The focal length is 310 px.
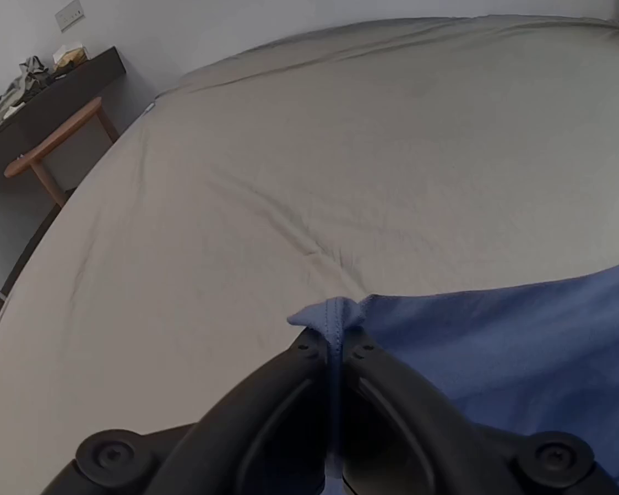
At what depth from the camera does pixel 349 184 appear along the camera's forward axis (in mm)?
393

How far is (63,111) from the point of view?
798mm

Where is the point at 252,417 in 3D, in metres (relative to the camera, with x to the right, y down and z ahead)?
(-0.014, 0.041, 0.068)

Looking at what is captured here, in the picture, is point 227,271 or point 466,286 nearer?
point 466,286

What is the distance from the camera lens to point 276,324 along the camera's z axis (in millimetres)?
294

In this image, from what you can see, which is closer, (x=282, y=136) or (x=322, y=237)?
(x=322, y=237)

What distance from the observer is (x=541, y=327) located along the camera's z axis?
203 mm

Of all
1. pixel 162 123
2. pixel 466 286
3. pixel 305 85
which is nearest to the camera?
pixel 466 286

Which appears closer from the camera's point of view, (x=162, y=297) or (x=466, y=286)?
(x=466, y=286)

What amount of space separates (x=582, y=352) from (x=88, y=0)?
1727 millimetres

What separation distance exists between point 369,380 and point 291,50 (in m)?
1.047

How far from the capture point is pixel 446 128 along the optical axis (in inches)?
16.54

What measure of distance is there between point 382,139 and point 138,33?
120.6 cm

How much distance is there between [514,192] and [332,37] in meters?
0.883

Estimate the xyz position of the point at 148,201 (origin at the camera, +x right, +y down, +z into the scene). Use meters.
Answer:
(-0.280, -0.071, 0.495)

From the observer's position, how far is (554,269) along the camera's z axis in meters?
0.240

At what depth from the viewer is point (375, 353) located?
3.60 inches

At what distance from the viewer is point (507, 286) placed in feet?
0.815

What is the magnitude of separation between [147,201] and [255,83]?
0.465 meters

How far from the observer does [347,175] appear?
0.404 m

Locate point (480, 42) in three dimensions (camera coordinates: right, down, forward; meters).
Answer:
(0.466, -0.547, 0.636)

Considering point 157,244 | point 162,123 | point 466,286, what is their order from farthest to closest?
point 162,123
point 157,244
point 466,286

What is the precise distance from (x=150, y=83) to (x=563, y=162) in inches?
57.99
